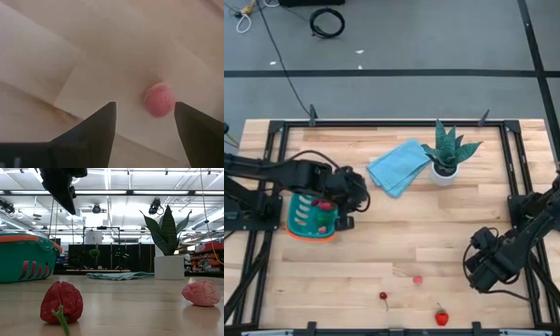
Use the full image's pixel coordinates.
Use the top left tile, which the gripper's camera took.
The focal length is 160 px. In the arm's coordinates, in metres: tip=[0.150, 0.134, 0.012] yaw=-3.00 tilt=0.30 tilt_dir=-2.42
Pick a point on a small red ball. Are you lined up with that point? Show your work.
Small red ball: pixel (159, 99)
Going straight down, the gripper lands at: (136, 94)
Offset right in the image ~ 0.020 m
Offset up in the image ~ -0.004 m
Image right, in the arm's axes = (cos(yaw), sin(yaw)) = (cos(-3.00), sin(-3.00)) = (-0.990, -0.141)
Image up, in the arm's axes = (-sin(yaw), cos(yaw)) = (0.141, -0.990)
Move = offset right * image right + offset up * image up = 0.020 * (-0.990, -0.141) + (-0.004) * (0.141, -0.990) = (-0.020, 0.001) m
Target = tip + move = (0.150, 0.134) + (-0.020, 0.001) = (0.130, 0.135) m
Length of the move = sqrt((-0.020)**2 + 0.001**2) = 0.02002 m
Lined up (within 0.02 m)? 0.02002 >= 0.02, so no
